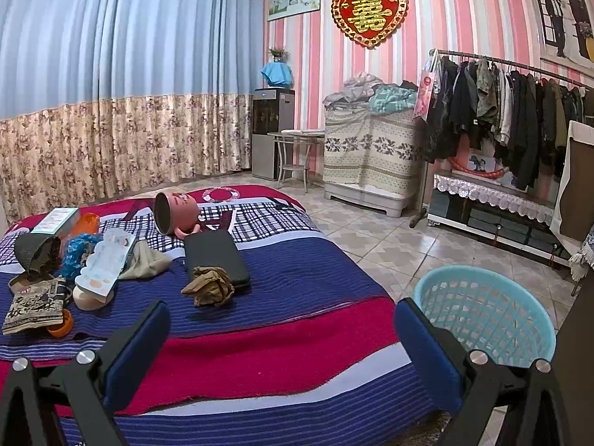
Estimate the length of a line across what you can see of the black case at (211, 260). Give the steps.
True size ≈ 8.0 cm
Opposite edges: (186, 265), (241, 256)
Apparent size = √((241 − 186)² + (265 − 256)²) = 56 px
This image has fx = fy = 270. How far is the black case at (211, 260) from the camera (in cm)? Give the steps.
Depth = focal length × true size ÷ apparent size = 270 × 8.0 ÷ 56 = 38.6 cm
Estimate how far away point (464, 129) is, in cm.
141.8
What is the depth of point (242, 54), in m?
2.722
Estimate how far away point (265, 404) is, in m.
0.190
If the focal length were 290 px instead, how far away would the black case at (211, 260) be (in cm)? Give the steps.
Depth = focal length × true size ÷ apparent size = 290 × 8.0 ÷ 56 = 41.4 cm
